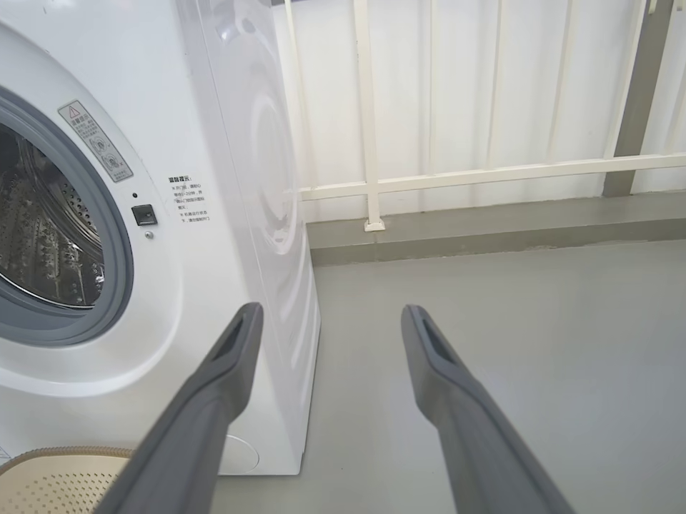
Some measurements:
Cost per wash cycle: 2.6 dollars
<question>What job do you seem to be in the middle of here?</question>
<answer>It looks like a laundry task, perhaps loading or unloading the machine, though my gripper is empty.</answer>
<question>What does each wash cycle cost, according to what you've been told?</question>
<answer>Each wash cycle costs 2.6 dollars.</answer>
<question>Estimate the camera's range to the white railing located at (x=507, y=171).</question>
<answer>about 114.2 centimeters</answer>
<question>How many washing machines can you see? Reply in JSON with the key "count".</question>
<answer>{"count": 1}</answer>
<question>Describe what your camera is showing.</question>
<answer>My open grey gripper is over a grey floor, with an open white front-loading washing machine and part of a beige perforated basket on the left, and a white railing at the back.</answer>
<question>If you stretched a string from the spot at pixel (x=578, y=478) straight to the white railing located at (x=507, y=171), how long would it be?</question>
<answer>about 88.5 centimeters</answer>
